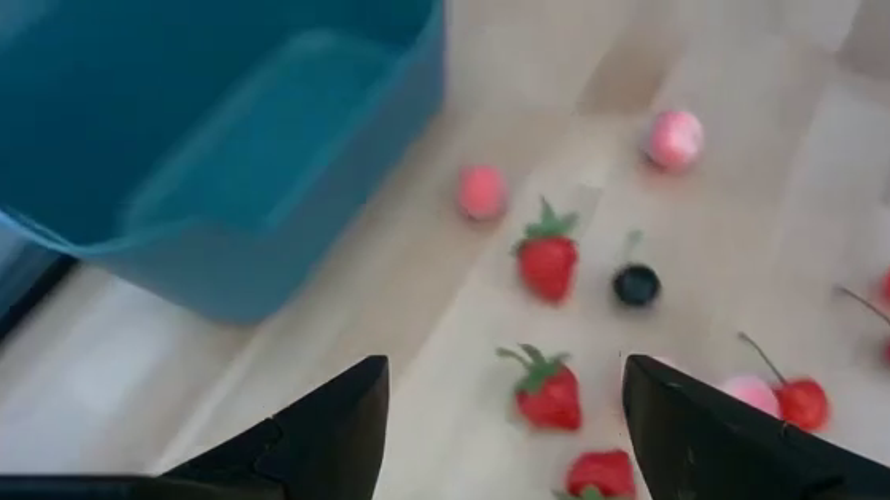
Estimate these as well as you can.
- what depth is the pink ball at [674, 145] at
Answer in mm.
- About 302 millimeters from the camera.
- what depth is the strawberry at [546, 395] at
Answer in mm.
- About 240 millimeters from the camera.
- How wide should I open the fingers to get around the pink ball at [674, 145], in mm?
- That'd be about 31 millimeters.
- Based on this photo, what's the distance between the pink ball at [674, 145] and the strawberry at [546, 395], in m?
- About 0.172 meters, straight-line.
